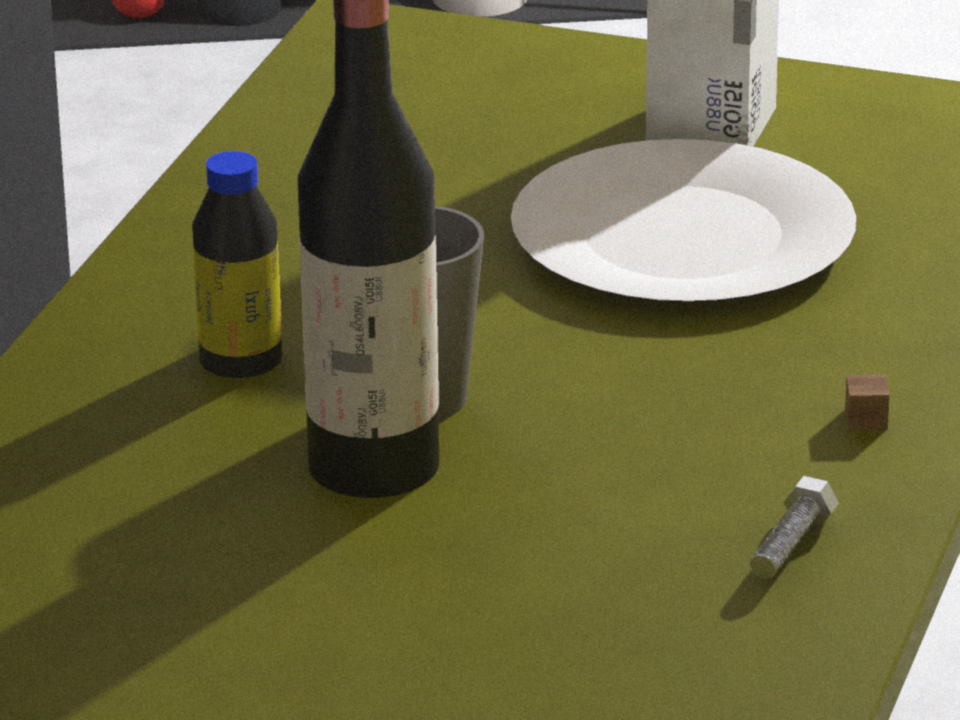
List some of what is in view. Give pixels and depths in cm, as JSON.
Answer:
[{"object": "block", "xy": [867, 402], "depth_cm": 227.1}, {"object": "bolt", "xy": [794, 524], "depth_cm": 215.6}]

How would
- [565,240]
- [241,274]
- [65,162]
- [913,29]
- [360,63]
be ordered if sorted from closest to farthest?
1. [360,63]
2. [241,274]
3. [565,240]
4. [65,162]
5. [913,29]

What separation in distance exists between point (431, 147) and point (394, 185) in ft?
1.56

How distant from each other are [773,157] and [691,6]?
0.369 feet

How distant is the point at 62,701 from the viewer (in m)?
2.05

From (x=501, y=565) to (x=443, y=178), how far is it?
0.47 m

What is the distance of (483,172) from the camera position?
2570 mm

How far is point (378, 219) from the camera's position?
2.13m

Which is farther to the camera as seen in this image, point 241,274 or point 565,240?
point 565,240

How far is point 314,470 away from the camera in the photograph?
7.331 ft

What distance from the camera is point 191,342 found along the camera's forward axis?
7.800ft

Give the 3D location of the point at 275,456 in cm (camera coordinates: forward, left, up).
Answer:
(226.1, 11.9, -5.6)

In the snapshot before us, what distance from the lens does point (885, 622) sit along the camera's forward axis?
82.86 inches

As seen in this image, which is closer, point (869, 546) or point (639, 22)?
point (869, 546)

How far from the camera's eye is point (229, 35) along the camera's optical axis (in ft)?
13.88

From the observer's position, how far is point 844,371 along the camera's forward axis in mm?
2339

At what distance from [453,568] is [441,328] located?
0.551 ft

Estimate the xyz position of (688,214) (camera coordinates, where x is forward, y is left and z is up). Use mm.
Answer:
(2507, -134, 94)
